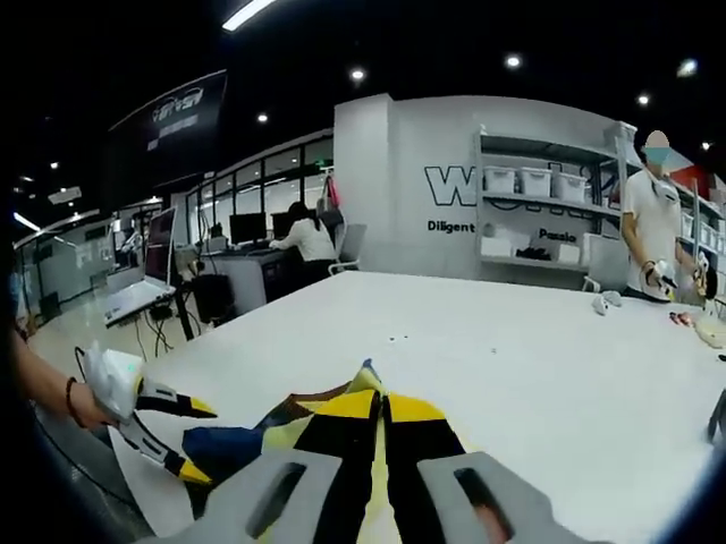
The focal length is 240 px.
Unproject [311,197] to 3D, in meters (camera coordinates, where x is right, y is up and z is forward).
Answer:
(-1.060, 1.409, 3.675)

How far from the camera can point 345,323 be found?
0.624m

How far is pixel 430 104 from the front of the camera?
2.267 m

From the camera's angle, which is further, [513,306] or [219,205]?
[219,205]

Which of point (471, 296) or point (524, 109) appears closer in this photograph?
point (471, 296)

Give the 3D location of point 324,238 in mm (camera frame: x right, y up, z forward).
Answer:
(-479, 423, 2204)

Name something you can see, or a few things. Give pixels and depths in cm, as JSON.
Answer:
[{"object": "seated person", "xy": [301, 240], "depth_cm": 213.0}]

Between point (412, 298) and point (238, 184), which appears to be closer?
point (412, 298)

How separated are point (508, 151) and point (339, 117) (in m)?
2.050

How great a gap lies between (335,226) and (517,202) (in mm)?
2084

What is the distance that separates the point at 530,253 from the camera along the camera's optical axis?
6.041ft

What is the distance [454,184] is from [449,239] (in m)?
0.644

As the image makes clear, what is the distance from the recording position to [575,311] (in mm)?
610

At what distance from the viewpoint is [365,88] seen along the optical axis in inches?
90.68

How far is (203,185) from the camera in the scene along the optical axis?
454.2 centimetres

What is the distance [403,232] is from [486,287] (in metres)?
1.971

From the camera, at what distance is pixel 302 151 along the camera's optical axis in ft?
11.564

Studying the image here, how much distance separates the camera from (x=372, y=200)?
2590mm
